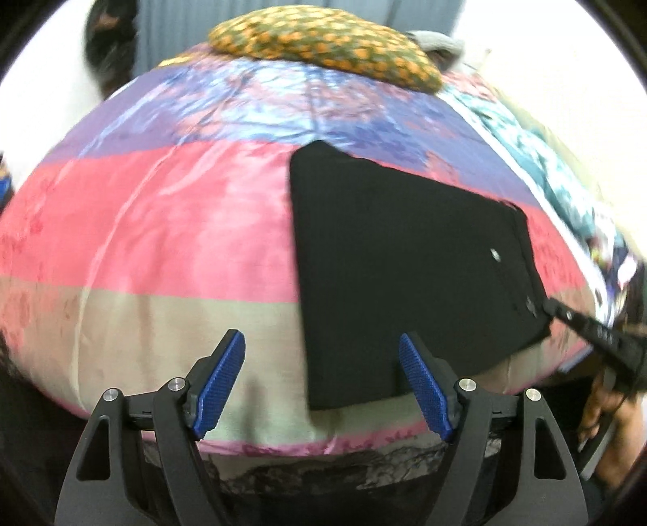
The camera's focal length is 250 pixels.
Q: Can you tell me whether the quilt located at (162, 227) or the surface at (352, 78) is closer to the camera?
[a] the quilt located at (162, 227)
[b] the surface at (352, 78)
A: a
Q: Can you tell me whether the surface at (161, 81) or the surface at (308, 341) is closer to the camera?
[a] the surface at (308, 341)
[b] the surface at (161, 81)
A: a
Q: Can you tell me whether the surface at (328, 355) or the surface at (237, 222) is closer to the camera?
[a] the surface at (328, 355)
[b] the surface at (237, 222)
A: a
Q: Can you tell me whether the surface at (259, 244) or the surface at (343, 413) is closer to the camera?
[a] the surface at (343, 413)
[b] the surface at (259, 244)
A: a
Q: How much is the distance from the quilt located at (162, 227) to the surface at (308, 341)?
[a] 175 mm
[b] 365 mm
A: a
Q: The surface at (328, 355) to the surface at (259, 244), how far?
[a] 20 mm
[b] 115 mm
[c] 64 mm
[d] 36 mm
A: b
